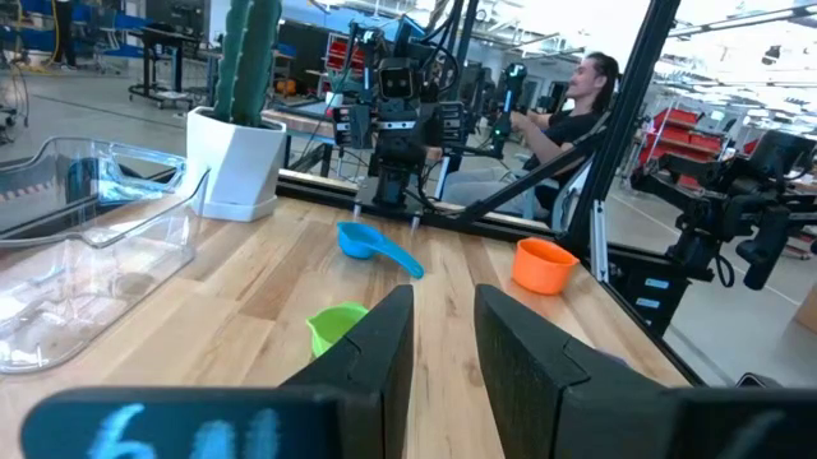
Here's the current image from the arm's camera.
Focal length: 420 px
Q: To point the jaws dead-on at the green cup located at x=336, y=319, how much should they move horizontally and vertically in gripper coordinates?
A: Left by 3.2 inches, then down by 6.0 inches.
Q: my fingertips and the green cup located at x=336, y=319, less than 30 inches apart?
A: Yes.
